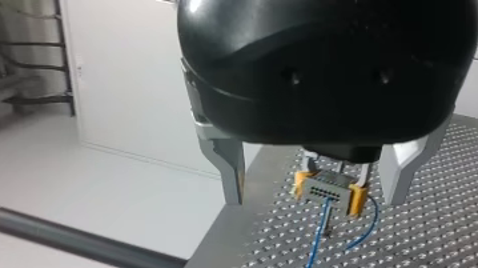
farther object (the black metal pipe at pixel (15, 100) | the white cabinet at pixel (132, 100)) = the black metal pipe
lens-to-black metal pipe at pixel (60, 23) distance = 1790 mm
